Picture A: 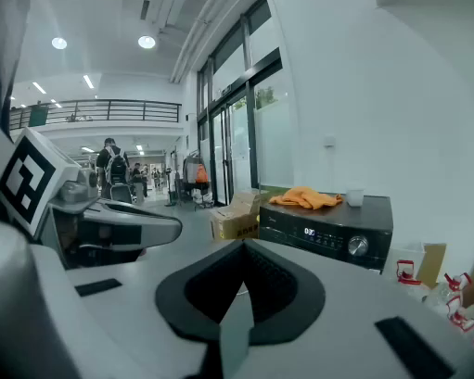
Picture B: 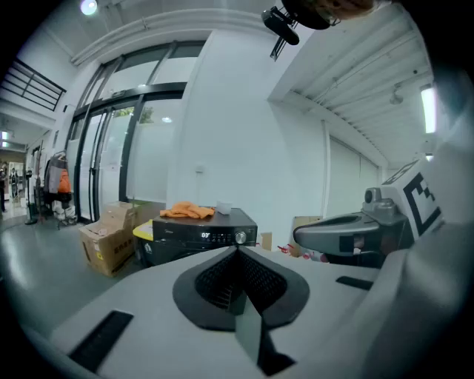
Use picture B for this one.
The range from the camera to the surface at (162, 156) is 147 cm.
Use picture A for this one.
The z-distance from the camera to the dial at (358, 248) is 35 cm.
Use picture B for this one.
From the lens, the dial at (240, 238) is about 57 cm away.
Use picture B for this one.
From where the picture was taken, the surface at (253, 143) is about 136 cm away.
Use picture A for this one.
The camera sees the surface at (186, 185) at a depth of 383 cm.
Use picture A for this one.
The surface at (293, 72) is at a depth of 112 cm.
